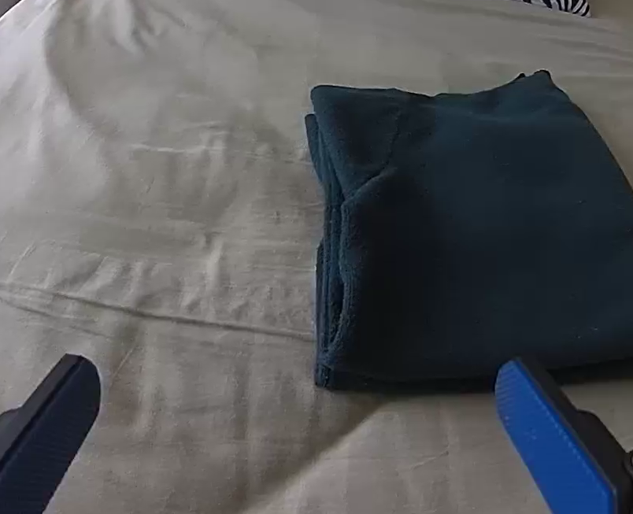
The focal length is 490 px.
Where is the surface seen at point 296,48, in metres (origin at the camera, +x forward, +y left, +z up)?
(0.480, 0.020, 0.221)

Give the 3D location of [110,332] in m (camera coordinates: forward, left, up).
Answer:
(0.245, 0.112, -0.043)

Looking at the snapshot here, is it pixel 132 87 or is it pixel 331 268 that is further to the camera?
pixel 132 87

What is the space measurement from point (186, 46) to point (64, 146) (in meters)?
0.203

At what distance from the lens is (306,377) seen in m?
0.241

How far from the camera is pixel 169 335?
249 millimetres

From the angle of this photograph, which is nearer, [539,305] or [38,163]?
[539,305]

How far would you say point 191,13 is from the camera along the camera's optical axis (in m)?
0.538

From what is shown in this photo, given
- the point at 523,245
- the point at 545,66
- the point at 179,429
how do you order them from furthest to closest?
the point at 545,66, the point at 523,245, the point at 179,429

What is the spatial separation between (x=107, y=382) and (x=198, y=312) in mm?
64

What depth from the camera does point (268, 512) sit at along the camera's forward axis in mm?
195

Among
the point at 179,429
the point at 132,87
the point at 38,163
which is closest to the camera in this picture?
the point at 179,429

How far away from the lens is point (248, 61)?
1.496ft

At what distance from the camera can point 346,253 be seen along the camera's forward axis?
0.254 meters

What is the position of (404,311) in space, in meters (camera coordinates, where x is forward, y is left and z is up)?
(0.246, -0.045, -0.028)

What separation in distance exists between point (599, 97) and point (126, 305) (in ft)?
1.718

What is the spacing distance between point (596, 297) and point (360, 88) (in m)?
0.252

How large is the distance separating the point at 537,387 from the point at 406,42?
1.605 feet

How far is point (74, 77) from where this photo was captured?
0.420 m

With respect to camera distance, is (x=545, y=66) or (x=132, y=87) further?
(x=545, y=66)

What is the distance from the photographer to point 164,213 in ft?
1.008

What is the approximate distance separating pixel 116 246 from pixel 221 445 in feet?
0.473

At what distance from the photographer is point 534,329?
25.0 cm
